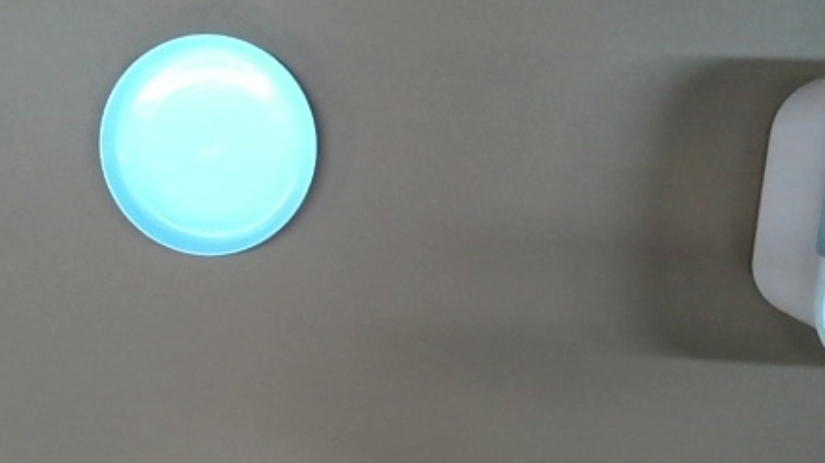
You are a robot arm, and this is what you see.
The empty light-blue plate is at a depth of 0.627 m.
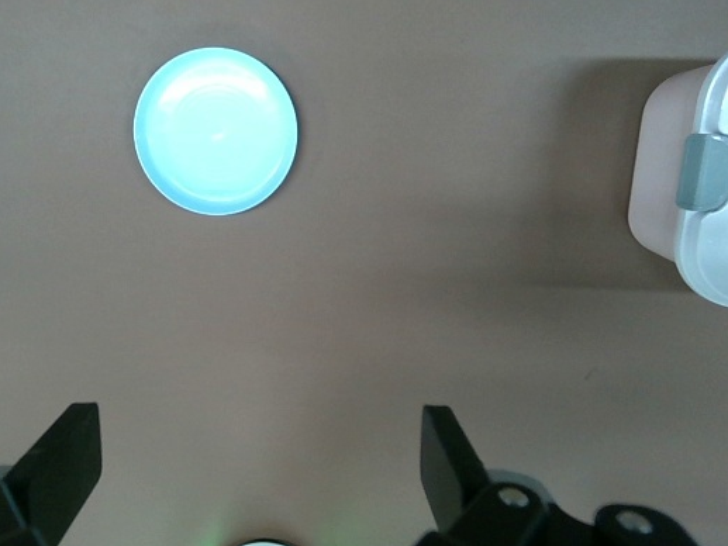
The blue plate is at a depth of 0.618 m.
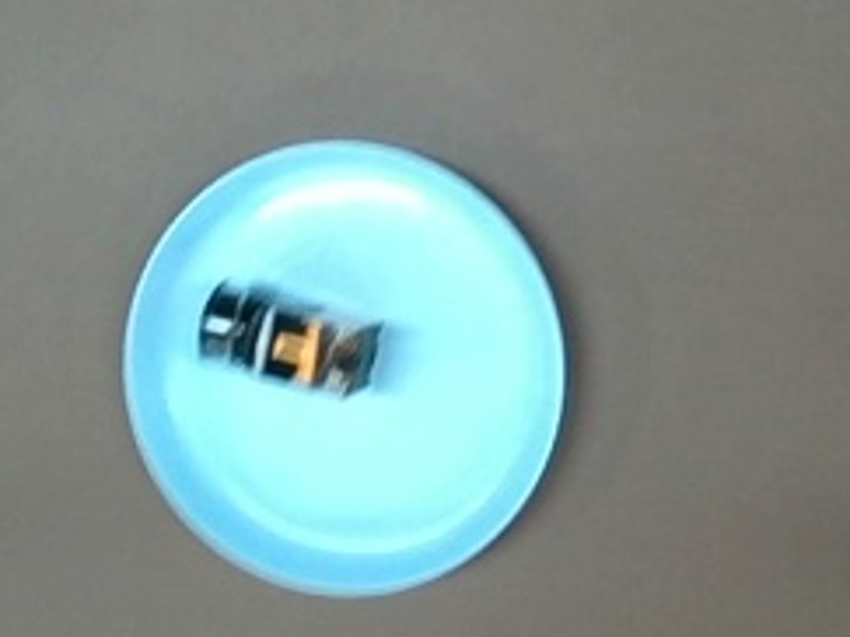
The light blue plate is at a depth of 0.570 m.
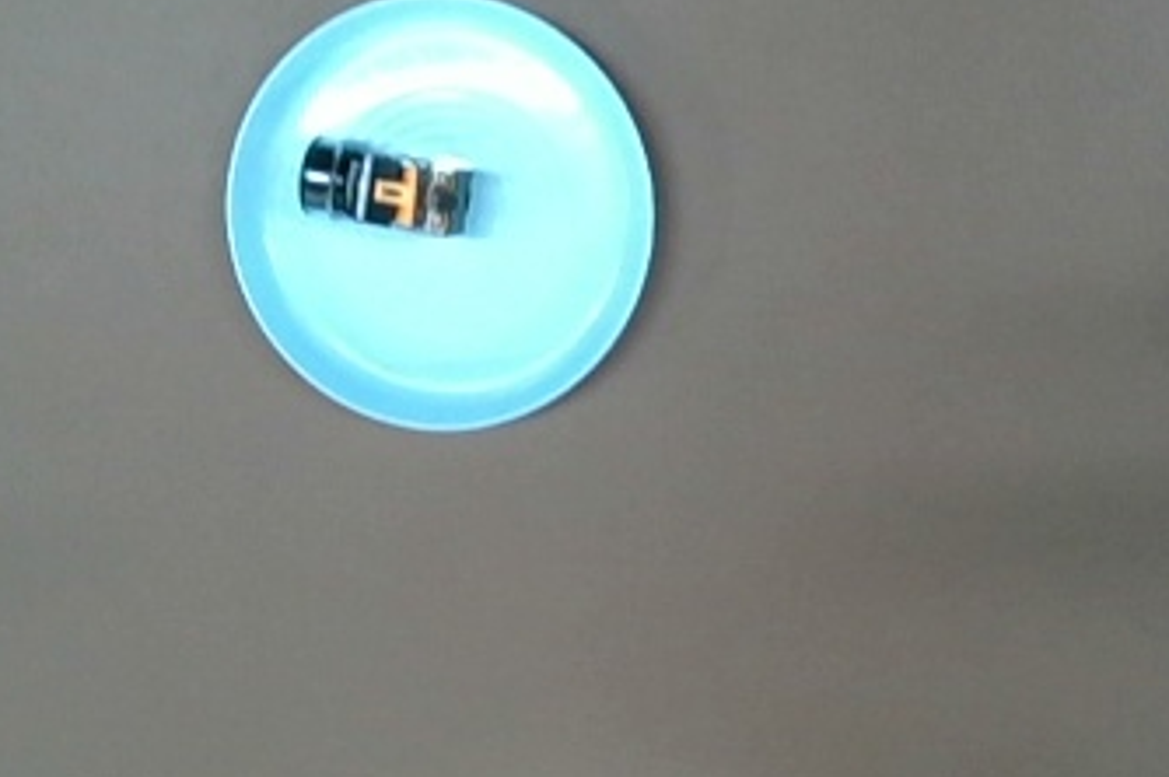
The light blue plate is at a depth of 0.592 m.
